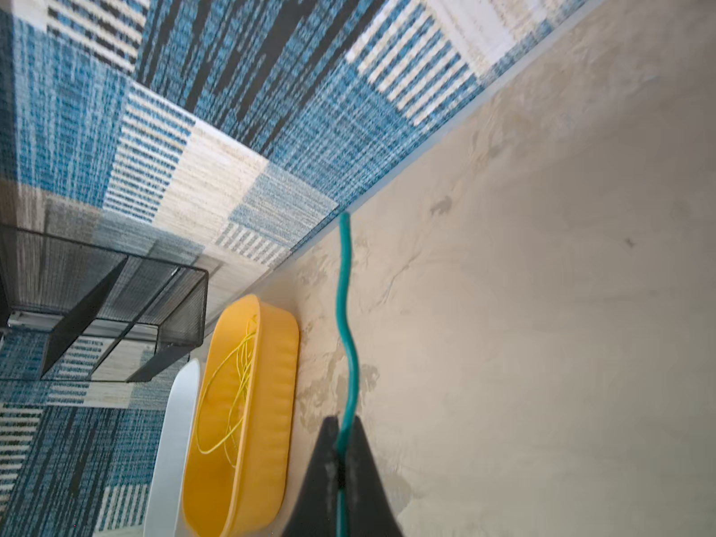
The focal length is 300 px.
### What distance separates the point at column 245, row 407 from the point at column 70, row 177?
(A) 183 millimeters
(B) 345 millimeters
(B)

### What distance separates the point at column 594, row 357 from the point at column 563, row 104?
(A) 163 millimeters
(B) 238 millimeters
(A)

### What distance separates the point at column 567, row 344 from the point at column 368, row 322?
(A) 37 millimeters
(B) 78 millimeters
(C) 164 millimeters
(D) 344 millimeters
(C)

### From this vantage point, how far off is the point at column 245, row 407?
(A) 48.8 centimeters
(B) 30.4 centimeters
(B)

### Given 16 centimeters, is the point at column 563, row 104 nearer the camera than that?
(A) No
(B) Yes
(A)

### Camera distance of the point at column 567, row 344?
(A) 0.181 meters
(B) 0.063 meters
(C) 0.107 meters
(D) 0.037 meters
(A)

